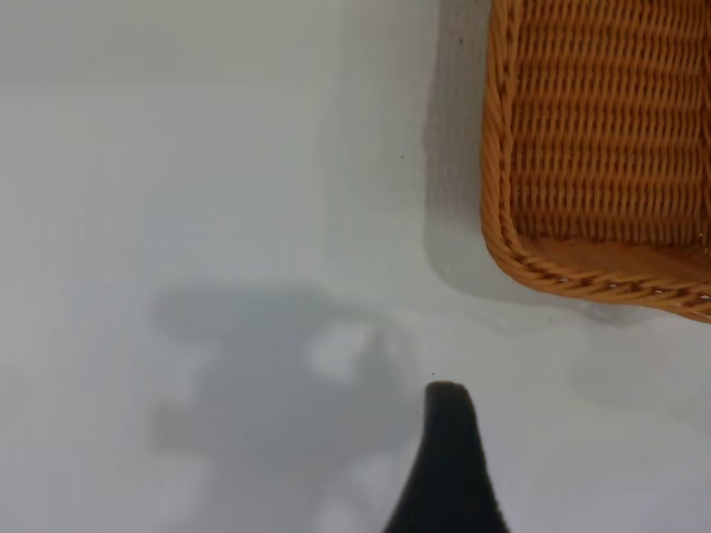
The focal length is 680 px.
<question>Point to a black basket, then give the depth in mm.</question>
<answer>Not in the image.</answer>
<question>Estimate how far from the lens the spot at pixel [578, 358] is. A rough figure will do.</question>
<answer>420 millimetres.</answer>
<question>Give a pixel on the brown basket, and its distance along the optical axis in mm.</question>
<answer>[600, 167], 412 millimetres</answer>
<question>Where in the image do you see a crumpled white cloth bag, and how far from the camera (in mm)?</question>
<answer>Crumpled white cloth bag not found.</answer>
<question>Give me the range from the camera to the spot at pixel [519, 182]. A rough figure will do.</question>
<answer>409 millimetres.</answer>
